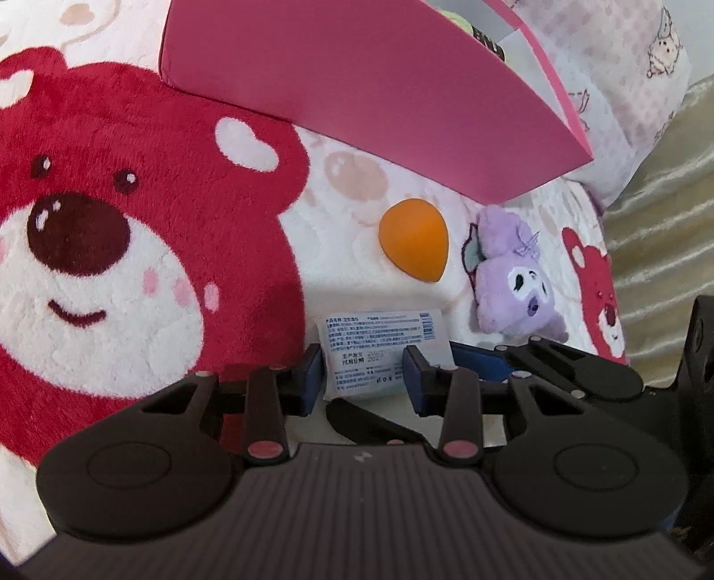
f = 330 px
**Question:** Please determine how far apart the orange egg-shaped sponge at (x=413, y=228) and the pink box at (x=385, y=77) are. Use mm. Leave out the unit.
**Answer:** 84

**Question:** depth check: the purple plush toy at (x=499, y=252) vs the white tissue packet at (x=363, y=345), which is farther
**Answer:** purple plush toy

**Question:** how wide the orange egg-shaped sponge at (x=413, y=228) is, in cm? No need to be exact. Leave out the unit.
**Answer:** 4

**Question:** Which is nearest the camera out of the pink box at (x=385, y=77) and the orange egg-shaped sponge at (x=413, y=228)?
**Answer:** pink box

